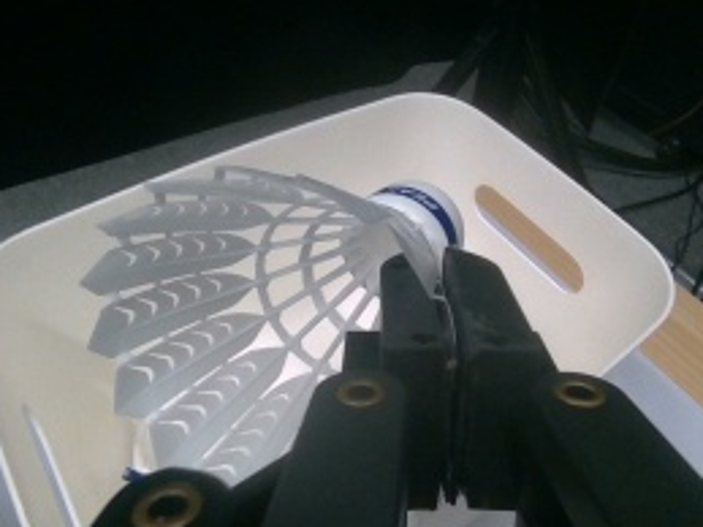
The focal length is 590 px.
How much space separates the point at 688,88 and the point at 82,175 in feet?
4.62

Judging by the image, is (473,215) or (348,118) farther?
(473,215)

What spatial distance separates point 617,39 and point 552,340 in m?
1.20

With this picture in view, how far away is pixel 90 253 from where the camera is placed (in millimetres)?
270

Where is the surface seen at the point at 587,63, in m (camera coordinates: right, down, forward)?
(0.554, -0.467, 1.357)

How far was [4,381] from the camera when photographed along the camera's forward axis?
22.7 centimetres

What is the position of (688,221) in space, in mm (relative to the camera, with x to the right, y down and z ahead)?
(829, -103, 1411)

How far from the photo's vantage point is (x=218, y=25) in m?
1.25

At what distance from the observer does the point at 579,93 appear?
4.612 ft

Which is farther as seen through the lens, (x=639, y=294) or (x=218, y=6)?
(x=218, y=6)

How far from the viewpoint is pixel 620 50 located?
128.6 cm

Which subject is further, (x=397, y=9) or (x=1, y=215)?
(x=397, y=9)

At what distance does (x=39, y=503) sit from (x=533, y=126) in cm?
153.2

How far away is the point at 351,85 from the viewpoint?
1544 millimetres

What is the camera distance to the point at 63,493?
22.1 cm

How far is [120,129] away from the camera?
127.5 centimetres

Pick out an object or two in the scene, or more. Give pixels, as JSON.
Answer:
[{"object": "white plastic shuttlecock", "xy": [251, 297]}]

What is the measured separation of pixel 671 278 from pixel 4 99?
3.936ft
